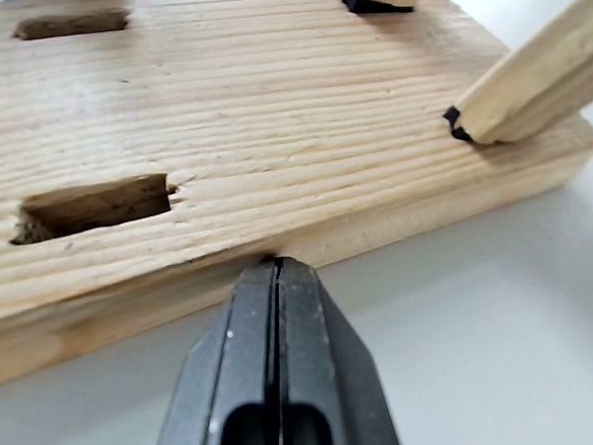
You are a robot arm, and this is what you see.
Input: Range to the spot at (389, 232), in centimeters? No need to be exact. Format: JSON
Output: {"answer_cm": 11}
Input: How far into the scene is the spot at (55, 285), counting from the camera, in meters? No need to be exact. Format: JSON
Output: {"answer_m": 0.07}
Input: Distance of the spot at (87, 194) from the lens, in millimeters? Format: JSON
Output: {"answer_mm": 83}
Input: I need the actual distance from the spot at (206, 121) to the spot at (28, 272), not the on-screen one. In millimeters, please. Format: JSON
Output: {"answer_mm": 65}
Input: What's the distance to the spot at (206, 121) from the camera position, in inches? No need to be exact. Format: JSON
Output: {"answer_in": 4}
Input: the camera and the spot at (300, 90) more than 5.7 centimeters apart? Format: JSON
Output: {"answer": true}
